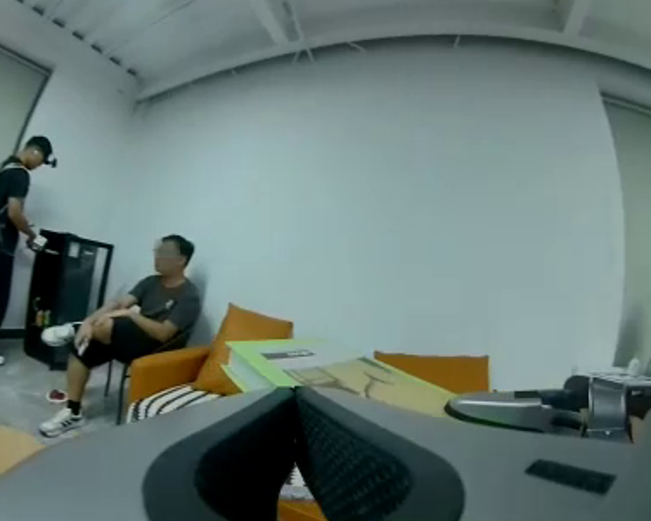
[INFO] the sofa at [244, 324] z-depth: 145 cm
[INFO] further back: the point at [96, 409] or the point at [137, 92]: The point at [137, 92]
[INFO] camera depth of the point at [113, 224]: 227 cm
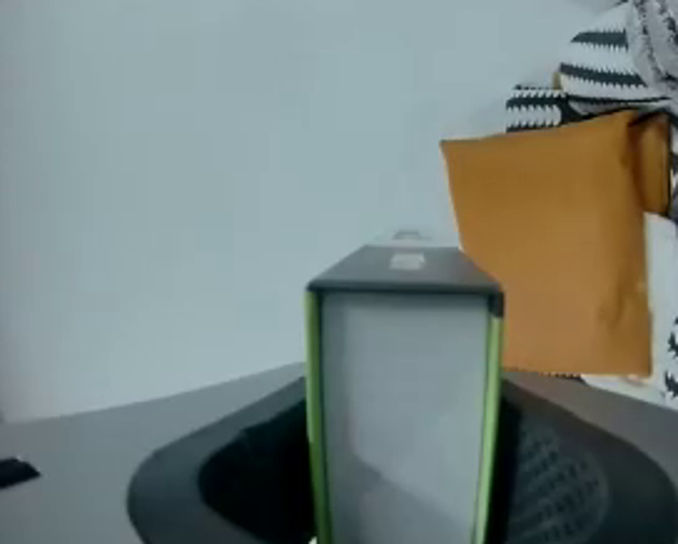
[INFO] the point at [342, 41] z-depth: 84 cm
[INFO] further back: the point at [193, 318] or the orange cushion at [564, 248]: The point at [193, 318]
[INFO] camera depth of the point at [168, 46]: 93 cm
